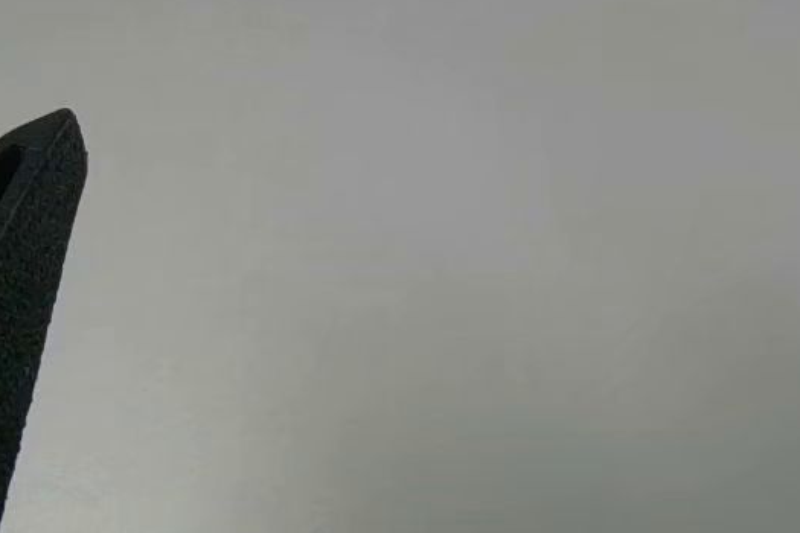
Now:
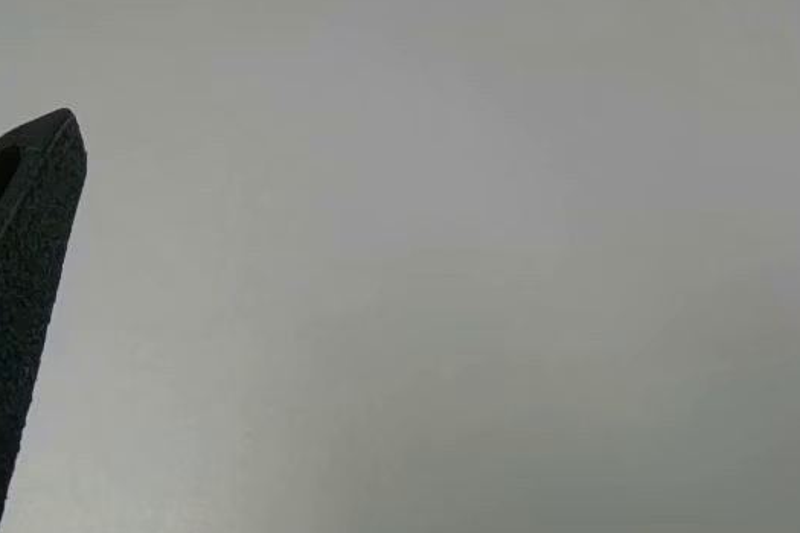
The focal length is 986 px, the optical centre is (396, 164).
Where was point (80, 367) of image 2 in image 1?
[80, 364]
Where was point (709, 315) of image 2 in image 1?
[706, 313]
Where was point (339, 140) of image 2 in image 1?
[338, 140]
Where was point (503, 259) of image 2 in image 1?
[501, 258]
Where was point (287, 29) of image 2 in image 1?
[287, 31]
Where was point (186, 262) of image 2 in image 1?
[186, 261]
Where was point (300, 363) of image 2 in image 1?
[300, 360]
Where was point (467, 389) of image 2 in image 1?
[465, 386]
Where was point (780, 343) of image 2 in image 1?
[777, 341]
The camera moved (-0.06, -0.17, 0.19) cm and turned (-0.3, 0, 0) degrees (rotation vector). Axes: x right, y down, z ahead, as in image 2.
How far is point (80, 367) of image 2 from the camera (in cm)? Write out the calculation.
In image 1: (80, 364)
Lens distortion: small
With the camera's turn undone = (80, 364) rotated by (0.3, 0, 0) degrees = (80, 359)
Disparity in y = 359 - 367 = -8 px, too small to triangulate
Estimated depth: about 24.8 cm
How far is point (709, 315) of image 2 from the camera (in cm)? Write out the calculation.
In image 1: (706, 313)
Lens distortion: small
With the camera's turn undone = (706, 313) rotated by (0.3, 0, 0) degrees = (706, 308)
Disparity in y = 308 - 315 = -7 px, too small to triangulate
Estimated depth: about 25.8 cm
